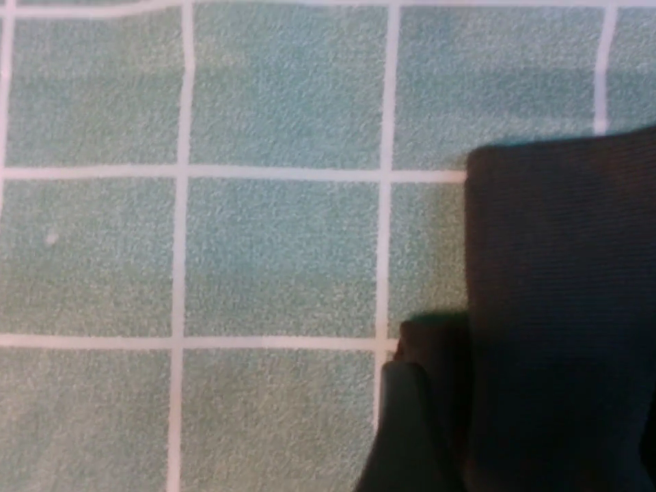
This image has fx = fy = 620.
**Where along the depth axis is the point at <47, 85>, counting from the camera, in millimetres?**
That's 148 millimetres.

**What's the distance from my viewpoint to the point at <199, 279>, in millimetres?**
144 millimetres or so.

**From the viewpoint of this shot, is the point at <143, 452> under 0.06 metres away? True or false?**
false

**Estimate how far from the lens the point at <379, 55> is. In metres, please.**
Approximately 0.145 metres.

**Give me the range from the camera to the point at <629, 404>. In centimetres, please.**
13.5 centimetres or so.

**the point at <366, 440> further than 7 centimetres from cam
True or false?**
true

